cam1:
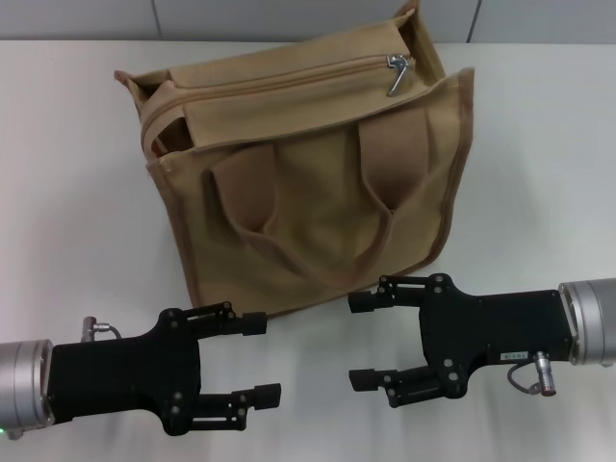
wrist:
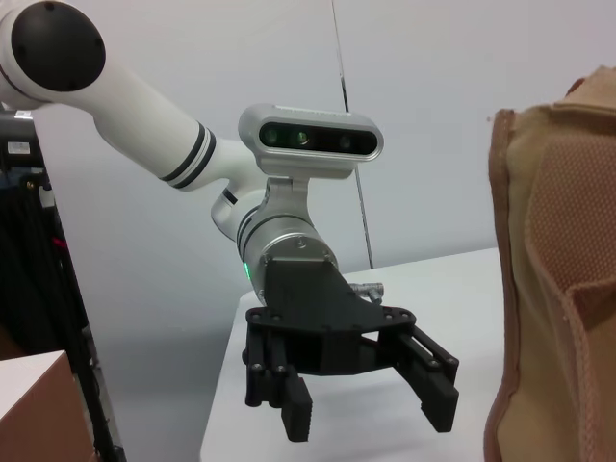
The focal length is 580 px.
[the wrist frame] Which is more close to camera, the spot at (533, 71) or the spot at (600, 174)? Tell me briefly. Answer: The spot at (600, 174) is in front.
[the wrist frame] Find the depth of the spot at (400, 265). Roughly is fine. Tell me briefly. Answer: It's 841 mm away.
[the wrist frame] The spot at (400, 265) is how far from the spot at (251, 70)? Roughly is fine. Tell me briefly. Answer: Somewhere around 343 mm.
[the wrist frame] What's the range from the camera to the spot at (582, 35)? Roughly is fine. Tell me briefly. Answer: Looks like 792 mm.
